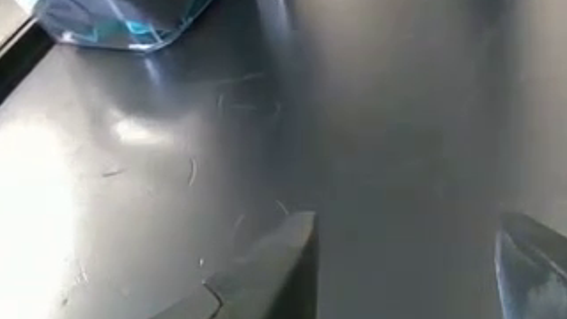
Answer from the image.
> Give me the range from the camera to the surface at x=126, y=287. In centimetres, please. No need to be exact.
The depth is 31 centimetres.
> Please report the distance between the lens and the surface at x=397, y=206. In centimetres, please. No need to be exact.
Approximately 28 centimetres.
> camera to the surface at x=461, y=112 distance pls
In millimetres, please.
Its depth is about 312 millimetres.
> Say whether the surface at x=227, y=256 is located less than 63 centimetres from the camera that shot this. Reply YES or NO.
YES
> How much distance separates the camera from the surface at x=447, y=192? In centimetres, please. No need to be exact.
It's roughly 28 centimetres from the lens.
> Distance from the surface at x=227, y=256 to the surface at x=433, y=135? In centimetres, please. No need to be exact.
Estimated: 13 centimetres.
